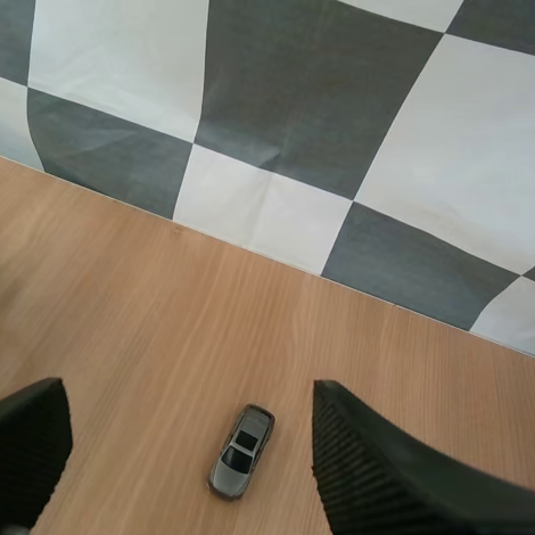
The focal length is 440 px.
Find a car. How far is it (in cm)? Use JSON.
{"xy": [231, 472], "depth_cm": 29.0}
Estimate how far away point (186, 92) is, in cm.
37.5
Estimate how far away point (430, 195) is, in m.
0.364
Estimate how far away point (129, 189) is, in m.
0.433
